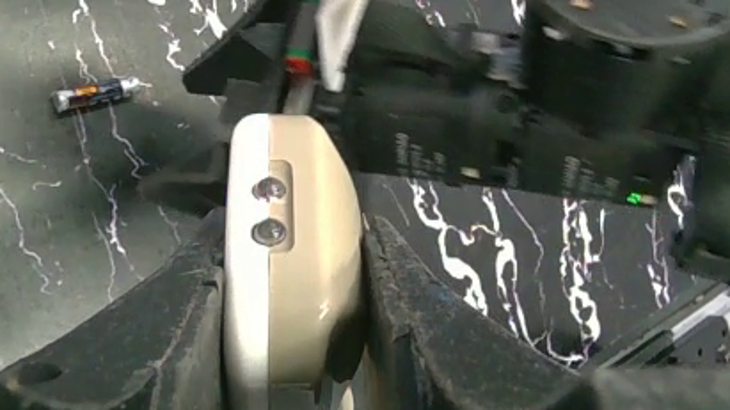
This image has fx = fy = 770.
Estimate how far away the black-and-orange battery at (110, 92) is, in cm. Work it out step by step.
True span ~ 4.6 cm
Edge pixels: (52, 105), (142, 85)
Span in the image = sqrt((142 - 52)**2 + (105 - 85)**2) = 92 px
Distance from the camera = focal length * true span / span in the image = 770 * 4.6 / 92 = 38.5 cm
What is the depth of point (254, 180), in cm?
11.8
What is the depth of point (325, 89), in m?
0.25
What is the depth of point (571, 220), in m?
0.57
